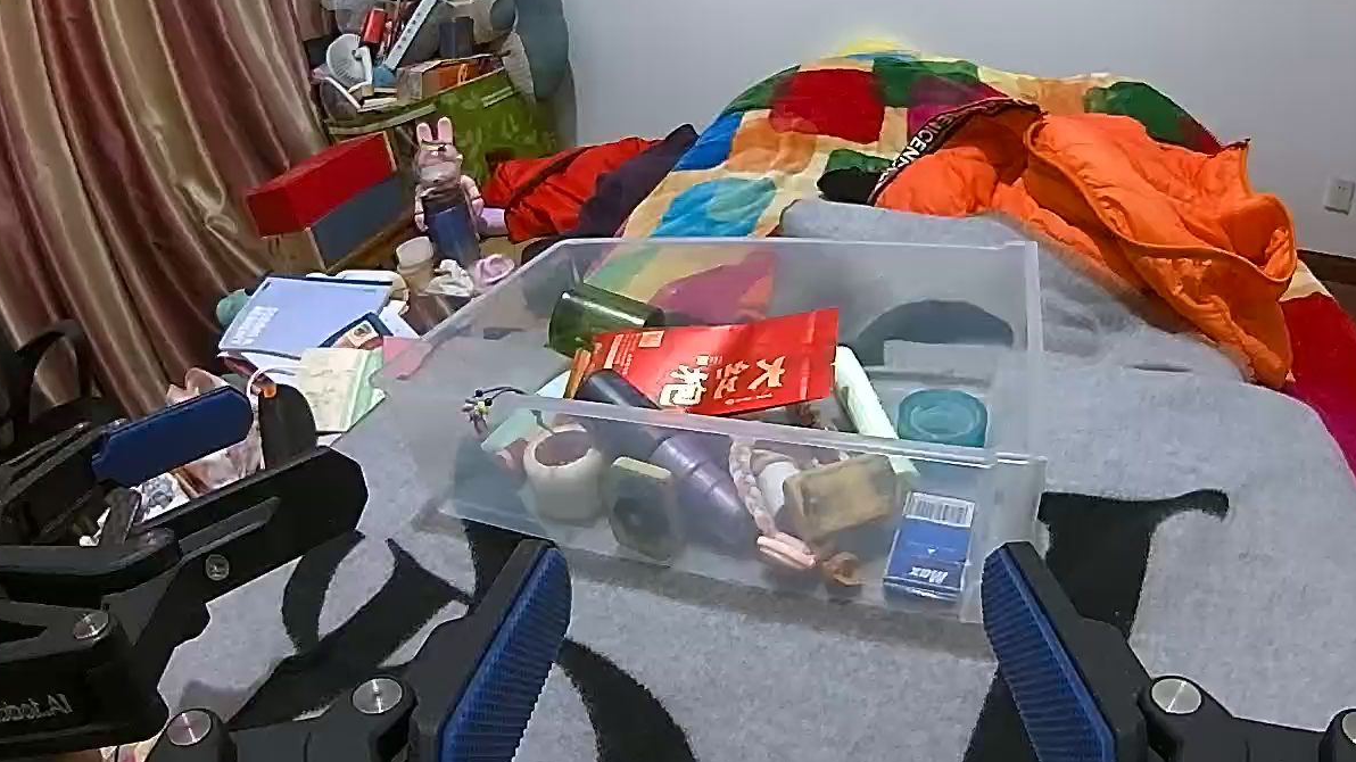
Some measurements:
<question>Would you mind estimating how wide the small blue box located at column 931, row 548 is?</question>
<answer>Probably around 0.9 inches.</answer>
<question>Pick the nearer of the small blue box located at column 931, row 548 and the dark green cup located at column 602, row 315.</question>
<answer>Should be the small blue box.</answer>
<question>what depth is the orange jacket located at column 1149, row 215 at</question>
<answer>18.1 inches, roughly.</answer>
